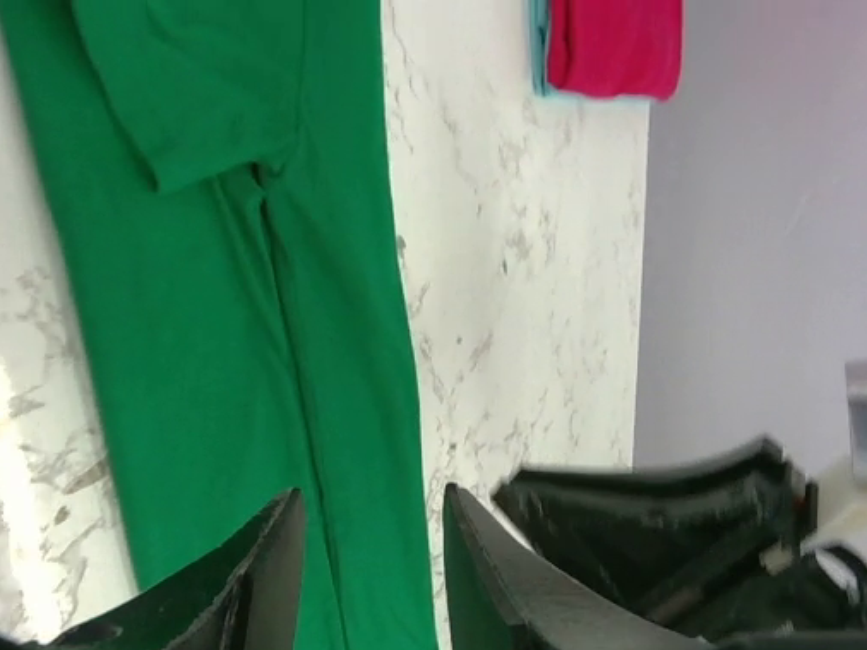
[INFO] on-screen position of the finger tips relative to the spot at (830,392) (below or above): below
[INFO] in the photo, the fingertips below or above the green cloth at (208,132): below
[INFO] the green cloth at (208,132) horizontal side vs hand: left
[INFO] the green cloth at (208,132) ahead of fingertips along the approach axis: 21.8 cm
